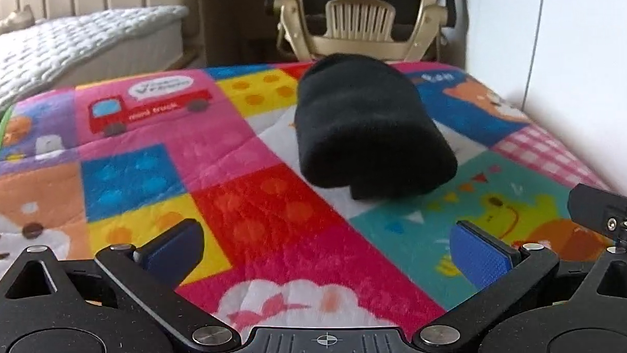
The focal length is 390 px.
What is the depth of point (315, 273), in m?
0.241
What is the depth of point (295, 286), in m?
0.229
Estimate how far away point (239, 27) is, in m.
1.801
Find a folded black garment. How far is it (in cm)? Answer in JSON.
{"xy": [371, 135], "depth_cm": 28.0}
